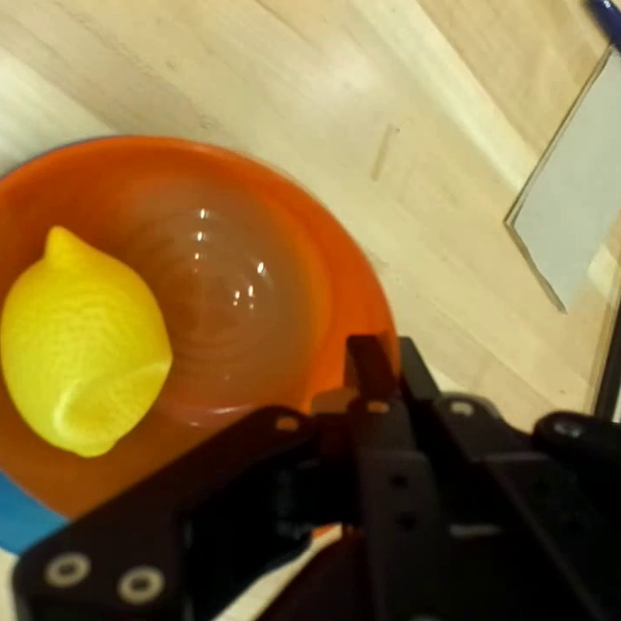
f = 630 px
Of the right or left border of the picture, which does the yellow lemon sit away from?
right
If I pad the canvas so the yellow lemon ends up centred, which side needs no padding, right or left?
right
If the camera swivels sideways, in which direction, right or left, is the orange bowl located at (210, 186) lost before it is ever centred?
right
